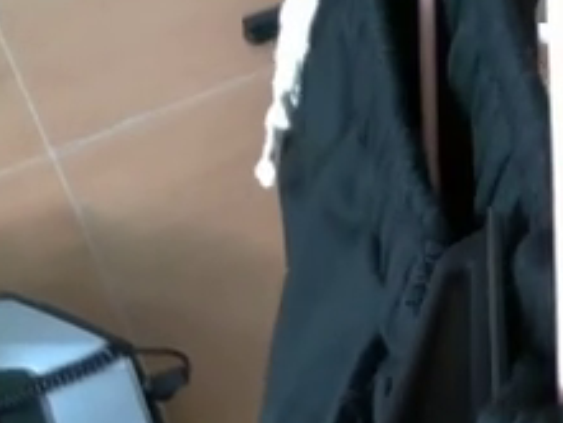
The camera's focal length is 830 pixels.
Give me the range from the camera to pixel (174, 1). Measure in metres. Leave out the unit.
1.36
If I'm looking through this camera, how far away is pixel (42, 103) (metres)? Leave out the unit.
1.33
Is pixel (90, 169) less than 3 m away from where the picture was taken?
Yes
Quick check: how far is pixel (189, 75) from pixel (90, 169) (metres)? Leave out the unit.
0.20
the camera and pixel (243, 184) more than 0.78 m apart?
Yes
Give me the depth of pixel (128, 24). Measure in metres. Leave out the unit.
1.36
Depth of pixel (98, 138) from the viewer (metres)? Leave out the unit.
1.30
